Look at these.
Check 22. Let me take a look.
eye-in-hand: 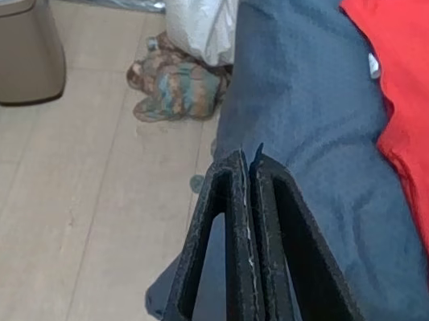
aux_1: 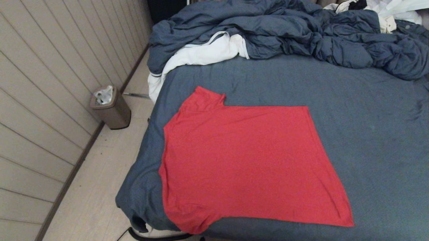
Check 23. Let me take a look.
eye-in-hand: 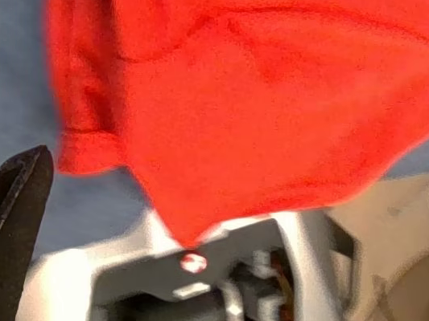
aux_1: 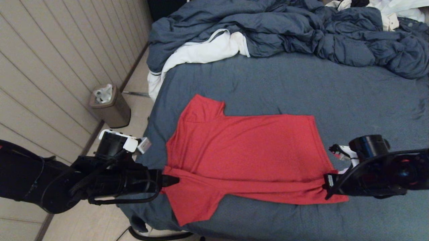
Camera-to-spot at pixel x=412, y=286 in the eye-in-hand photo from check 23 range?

4.2 feet

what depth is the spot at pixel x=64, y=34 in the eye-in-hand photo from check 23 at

0.5 feet

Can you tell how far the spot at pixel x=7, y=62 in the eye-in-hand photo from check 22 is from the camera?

4.4 feet

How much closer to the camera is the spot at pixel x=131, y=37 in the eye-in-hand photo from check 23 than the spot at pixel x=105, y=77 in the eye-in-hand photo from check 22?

4.5 feet

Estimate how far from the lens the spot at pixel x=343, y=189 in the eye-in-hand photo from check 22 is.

1.5 feet

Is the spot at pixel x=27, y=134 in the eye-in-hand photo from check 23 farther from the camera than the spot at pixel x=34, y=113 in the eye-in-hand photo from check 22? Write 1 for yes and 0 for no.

0

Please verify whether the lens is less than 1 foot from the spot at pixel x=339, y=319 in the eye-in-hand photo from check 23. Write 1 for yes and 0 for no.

0

